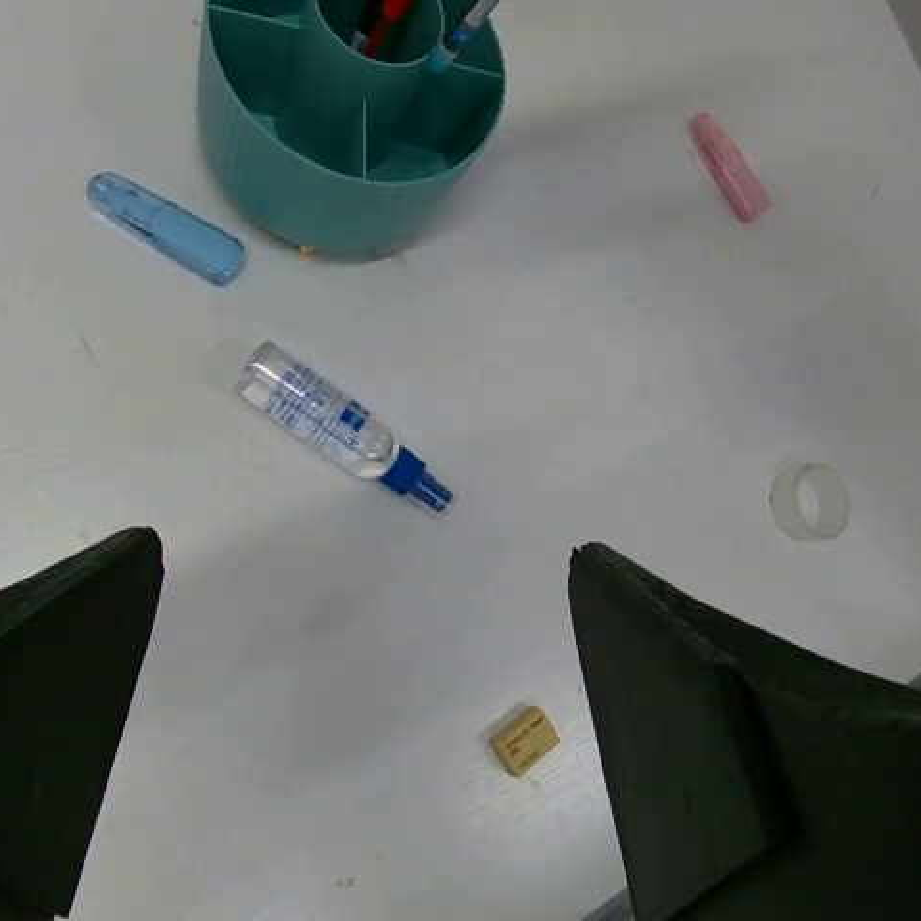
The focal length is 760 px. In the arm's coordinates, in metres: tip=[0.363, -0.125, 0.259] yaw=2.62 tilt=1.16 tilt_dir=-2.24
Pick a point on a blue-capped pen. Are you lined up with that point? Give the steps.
Blue-capped pen: at (181, 235)
Spot straight below the gripper: (222, 615)
Error right in the image ≈ -0.037 m
Error up in the image ≈ 0.193 m
Image right, in the arm's axes = (cos(yaw), sin(yaw)) = (cos(2.62), sin(2.62)) = (-0.867, 0.498)
Image up, in the arm's axes = (-sin(yaw), cos(yaw)) = (-0.498, -0.867)
Move = error right × image right + error up × image up = -0.037 × (-0.867, 0.498) + 0.193 × (-0.498, -0.867) = (-0.064, -0.186) m
Target = tip + move = (0.363, -0.125) + (-0.064, -0.186) = (0.299, -0.311) m
Length of the move = √((-0.064)² + (-0.186)²) = 0.197 m
Lined up (within 0.02 m)? 0.197 ≥ 0.02, so no
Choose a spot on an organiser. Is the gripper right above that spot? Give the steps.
Organiser: at (338, 144)
Spot straight below the gripper: (222, 615)
Error right in the image ≈ 0.033 m
Error up in the image ≈ 0.229 m
Image right, in the arm's axes = (cos(yaw), sin(yaw)) = (cos(2.62), sin(2.62)) = (-0.867, 0.498)
Image up, in the arm's axes = (-sin(yaw), cos(yaw)) = (-0.498, -0.867)
Move = error right × image right + error up × image up = 0.033 × (-0.867, 0.498) + 0.229 × (-0.498, -0.867) = (-0.143, -0.182) m
Target = tip + move = (0.363, -0.125) + (-0.143, -0.182) = (0.220, -0.307) m
Length of the move = √((-0.143)² + (-0.182)²) = 0.231 m
Lined up (within 0.02 m)? 0.231 ≥ 0.02, so no
